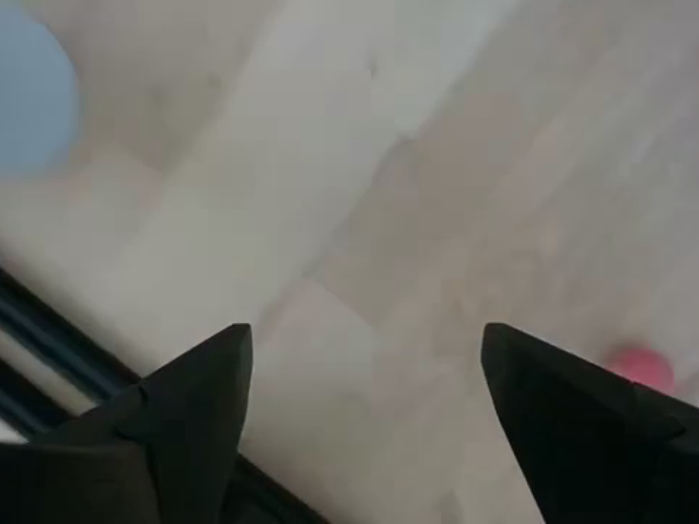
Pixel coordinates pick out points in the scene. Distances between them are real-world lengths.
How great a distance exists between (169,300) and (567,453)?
24.6 centimetres

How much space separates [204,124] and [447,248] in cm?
14.8

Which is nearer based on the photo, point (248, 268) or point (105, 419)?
point (105, 419)

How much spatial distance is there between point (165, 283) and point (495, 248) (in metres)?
0.188

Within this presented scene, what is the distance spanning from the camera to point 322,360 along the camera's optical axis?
0.893 ft

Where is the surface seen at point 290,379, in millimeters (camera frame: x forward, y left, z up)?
(277, 35, -69)

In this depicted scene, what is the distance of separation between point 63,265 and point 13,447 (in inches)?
11.26

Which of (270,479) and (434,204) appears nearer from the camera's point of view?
(434,204)

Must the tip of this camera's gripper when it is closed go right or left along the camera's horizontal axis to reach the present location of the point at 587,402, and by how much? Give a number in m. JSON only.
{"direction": "right", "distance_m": 0.030}

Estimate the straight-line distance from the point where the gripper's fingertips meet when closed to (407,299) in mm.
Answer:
152

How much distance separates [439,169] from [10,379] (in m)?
0.291

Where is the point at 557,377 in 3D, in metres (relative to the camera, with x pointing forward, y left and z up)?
(0.078, -0.034, -0.019)

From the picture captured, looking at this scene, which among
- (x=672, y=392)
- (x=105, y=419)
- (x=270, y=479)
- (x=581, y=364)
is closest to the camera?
(x=105, y=419)

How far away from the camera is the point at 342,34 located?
9.35 inches

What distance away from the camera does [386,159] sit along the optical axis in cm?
24.7

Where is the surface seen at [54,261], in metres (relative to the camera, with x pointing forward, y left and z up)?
(0.281, 0.182, 0.000)

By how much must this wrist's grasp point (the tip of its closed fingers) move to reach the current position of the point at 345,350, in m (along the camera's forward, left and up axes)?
(0.160, 0.008, -0.030)

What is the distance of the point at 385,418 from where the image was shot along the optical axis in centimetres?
27.5

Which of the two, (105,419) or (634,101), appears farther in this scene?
(634,101)

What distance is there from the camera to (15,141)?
23.2 cm

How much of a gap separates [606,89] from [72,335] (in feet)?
1.060

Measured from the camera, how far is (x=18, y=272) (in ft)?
0.936

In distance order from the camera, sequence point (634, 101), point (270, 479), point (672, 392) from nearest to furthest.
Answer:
point (634, 101)
point (672, 392)
point (270, 479)

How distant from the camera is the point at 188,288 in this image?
0.274 meters

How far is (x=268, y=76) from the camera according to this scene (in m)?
0.246

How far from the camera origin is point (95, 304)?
0.283 m

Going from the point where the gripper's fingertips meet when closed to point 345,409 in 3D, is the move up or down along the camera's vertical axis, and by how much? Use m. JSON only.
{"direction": "down", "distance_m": 0.067}
